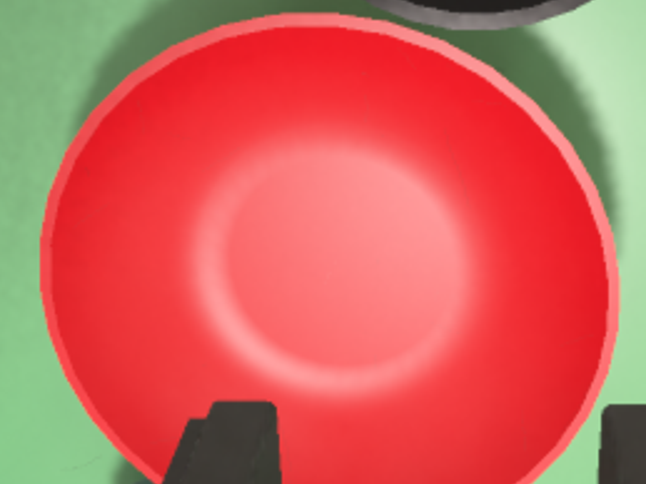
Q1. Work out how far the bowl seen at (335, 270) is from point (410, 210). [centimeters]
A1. ~2.9cm.

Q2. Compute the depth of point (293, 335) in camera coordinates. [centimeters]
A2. ~35.3cm.

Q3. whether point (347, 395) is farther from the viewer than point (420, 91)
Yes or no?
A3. Yes.

